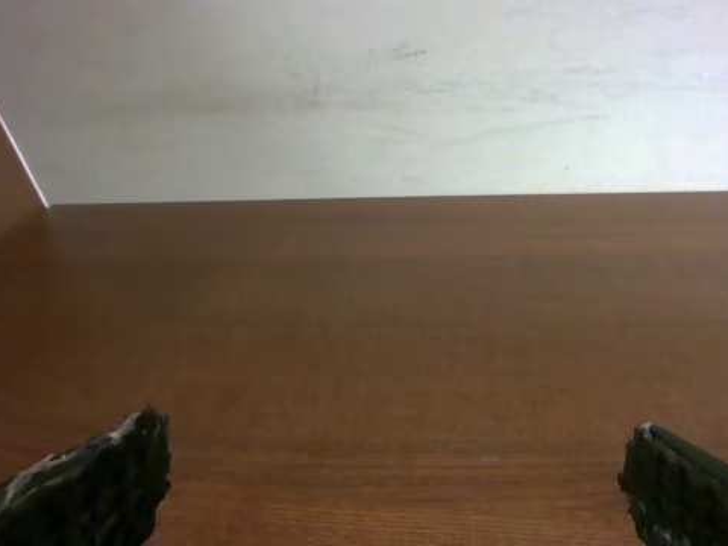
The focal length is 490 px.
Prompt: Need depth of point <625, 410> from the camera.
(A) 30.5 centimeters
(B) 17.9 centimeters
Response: (A) 30.5 centimeters

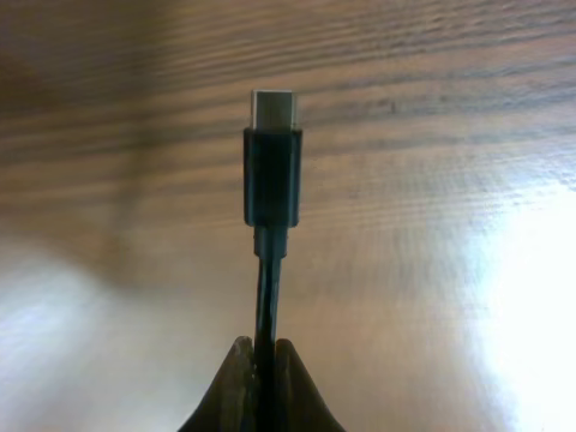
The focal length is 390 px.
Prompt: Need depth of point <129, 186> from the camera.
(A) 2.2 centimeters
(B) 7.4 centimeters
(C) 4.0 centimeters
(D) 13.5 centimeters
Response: (D) 13.5 centimeters

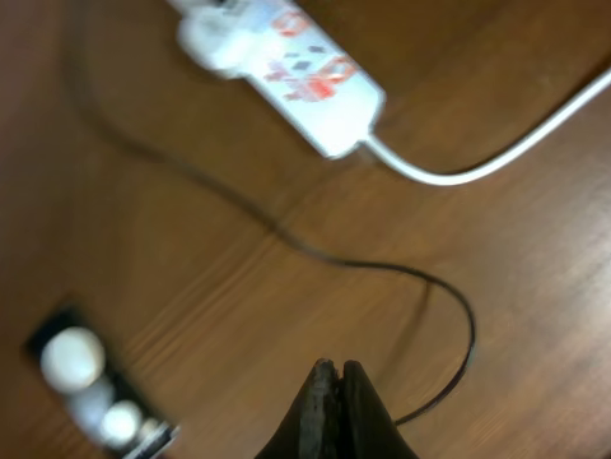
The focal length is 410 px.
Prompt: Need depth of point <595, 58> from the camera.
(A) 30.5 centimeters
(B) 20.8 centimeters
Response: (A) 30.5 centimeters

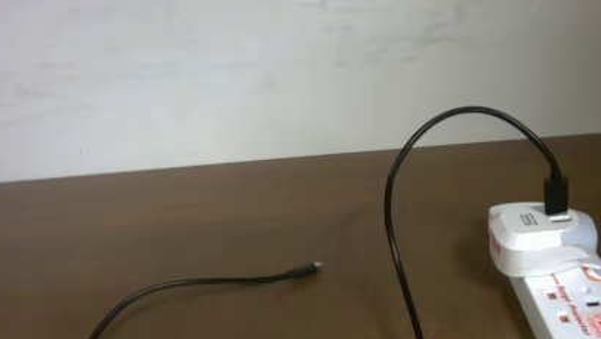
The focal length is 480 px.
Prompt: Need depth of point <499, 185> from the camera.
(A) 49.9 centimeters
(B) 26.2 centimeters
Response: (A) 49.9 centimeters

